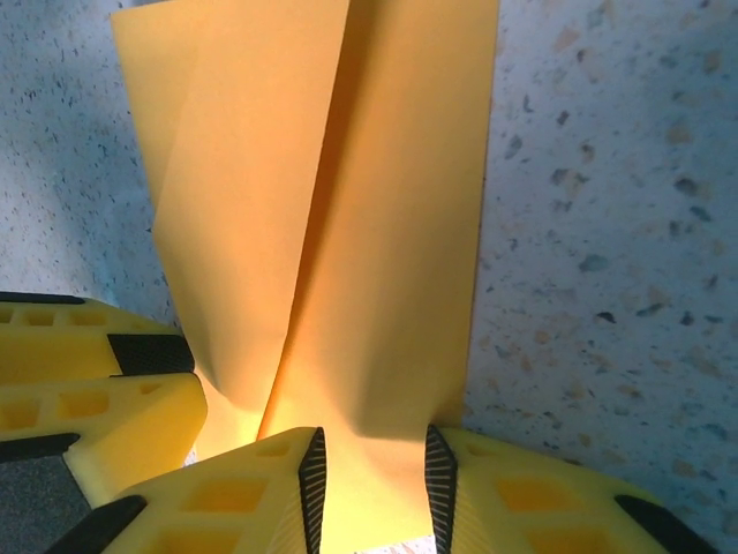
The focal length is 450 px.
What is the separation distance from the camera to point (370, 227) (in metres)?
0.087

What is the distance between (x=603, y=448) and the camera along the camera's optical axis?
0.236ft

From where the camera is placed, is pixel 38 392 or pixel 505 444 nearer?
pixel 505 444

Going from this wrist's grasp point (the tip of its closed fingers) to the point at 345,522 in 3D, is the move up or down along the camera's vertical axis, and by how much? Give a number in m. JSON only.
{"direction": "down", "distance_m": 0.029}

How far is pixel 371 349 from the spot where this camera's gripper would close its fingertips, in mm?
21

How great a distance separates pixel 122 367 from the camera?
13.3 cm

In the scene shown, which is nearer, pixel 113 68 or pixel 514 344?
pixel 514 344

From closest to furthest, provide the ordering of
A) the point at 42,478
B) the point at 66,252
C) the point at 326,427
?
the point at 42,478 < the point at 326,427 < the point at 66,252

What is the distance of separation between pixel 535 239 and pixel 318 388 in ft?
0.209

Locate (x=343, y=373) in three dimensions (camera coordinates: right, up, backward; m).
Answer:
(-0.006, -0.021, -0.103)

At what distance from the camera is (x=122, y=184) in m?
0.140

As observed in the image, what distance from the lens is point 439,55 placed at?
0.070 metres

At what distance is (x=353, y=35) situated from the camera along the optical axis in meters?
0.076

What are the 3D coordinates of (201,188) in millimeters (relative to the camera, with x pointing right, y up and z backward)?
(-42, 23, -111)

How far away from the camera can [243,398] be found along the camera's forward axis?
12.8cm

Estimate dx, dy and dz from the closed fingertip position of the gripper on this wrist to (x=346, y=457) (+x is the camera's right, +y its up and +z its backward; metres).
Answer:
(-0.007, -0.008, -0.017)

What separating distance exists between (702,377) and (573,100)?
0.042 meters

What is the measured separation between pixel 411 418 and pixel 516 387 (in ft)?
0.083

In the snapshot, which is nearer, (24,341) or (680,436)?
(680,436)

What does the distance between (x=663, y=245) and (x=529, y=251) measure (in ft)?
0.058

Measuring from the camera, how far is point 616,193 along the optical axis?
0.199 feet

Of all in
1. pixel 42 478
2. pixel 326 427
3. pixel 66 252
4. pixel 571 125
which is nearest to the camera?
pixel 571 125

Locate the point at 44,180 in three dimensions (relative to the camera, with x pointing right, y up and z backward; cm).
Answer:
(-12.9, 4.0, -17.6)

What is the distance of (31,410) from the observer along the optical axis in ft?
0.318

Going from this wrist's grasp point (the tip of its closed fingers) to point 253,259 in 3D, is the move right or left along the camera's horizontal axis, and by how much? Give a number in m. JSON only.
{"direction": "left", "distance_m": 0.029}

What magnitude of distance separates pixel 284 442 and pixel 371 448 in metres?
0.029

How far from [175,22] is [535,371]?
108mm
